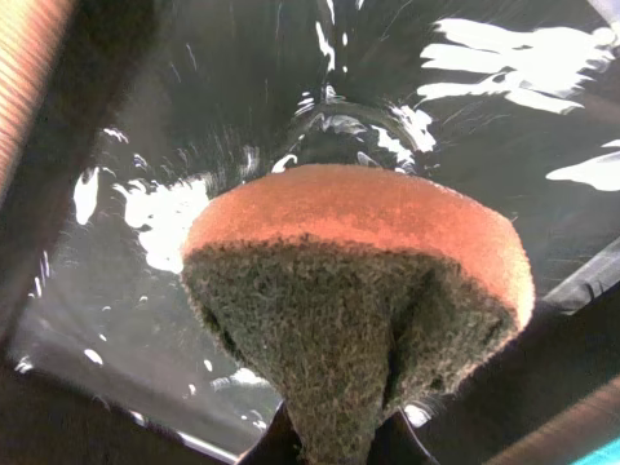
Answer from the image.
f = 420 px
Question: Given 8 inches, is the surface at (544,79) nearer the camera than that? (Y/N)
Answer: Y

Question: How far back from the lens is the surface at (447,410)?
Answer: 185 millimetres

